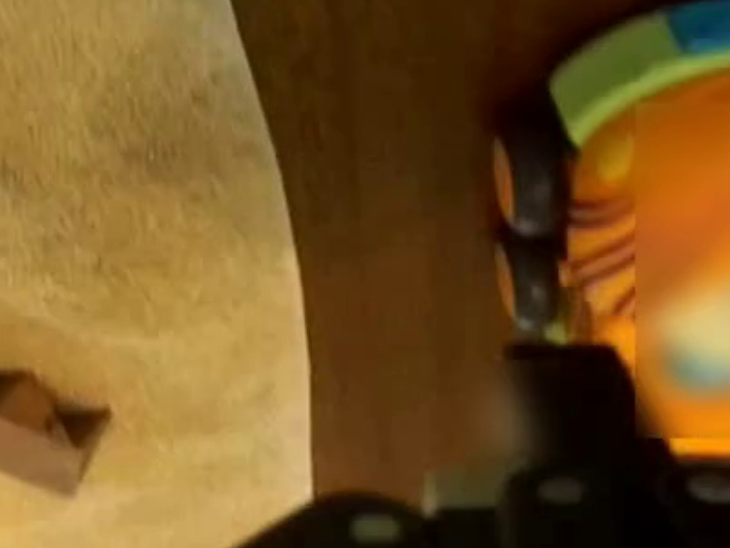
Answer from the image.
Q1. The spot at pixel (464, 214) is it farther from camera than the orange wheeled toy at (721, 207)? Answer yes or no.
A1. yes

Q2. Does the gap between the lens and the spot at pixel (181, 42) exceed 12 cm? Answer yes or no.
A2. yes

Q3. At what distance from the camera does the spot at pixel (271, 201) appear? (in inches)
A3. 12.9

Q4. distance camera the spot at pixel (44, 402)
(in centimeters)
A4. 35.4

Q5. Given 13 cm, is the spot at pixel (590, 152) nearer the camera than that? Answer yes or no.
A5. no

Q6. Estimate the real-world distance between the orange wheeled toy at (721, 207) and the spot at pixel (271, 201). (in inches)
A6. 4.2

